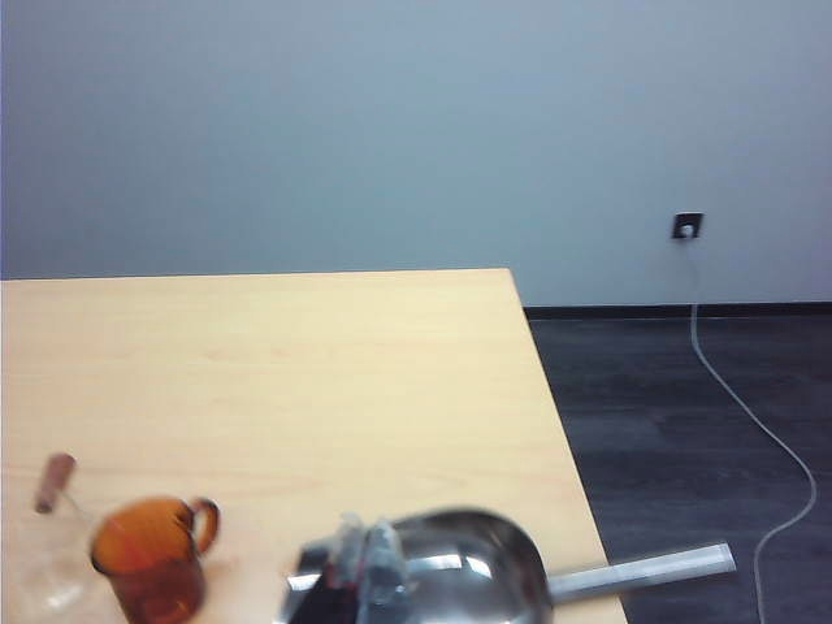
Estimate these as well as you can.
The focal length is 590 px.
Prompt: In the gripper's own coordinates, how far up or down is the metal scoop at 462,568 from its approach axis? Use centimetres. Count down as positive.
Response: 24.8

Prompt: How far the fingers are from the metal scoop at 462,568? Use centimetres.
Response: 30.1

